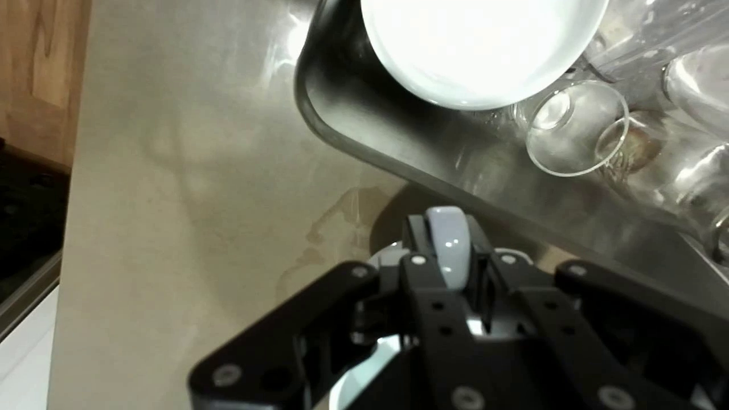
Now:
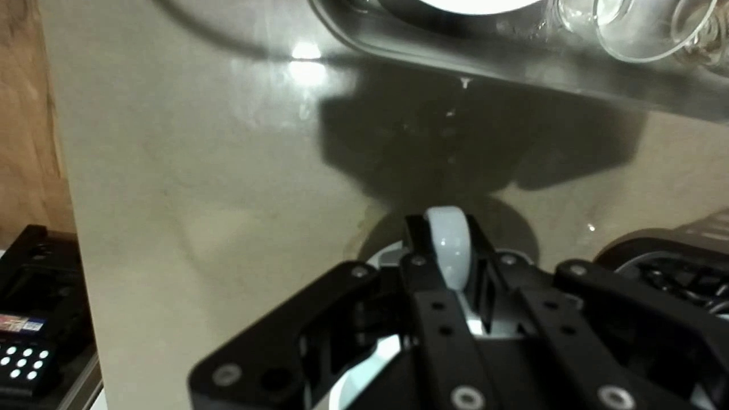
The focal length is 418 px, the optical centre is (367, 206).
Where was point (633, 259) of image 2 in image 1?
hidden
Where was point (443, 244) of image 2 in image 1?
moved
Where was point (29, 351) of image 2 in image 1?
out of view
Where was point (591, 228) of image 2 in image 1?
hidden
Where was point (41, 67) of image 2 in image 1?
out of view
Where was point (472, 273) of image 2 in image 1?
on the gripper
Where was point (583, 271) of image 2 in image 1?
on the gripper
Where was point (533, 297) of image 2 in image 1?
on the gripper
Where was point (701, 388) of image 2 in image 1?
on the gripper
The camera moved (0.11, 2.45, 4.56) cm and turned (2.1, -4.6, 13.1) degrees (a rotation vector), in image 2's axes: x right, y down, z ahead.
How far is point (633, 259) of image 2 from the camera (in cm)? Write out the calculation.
Same point in image 1: hidden, so can't triangulate
Estimated depth ≈ 19.7 cm
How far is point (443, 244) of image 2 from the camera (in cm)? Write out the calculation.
Same point in image 1: it moved, so can't triangulate
Estimated depth ≈ 14.3 cm
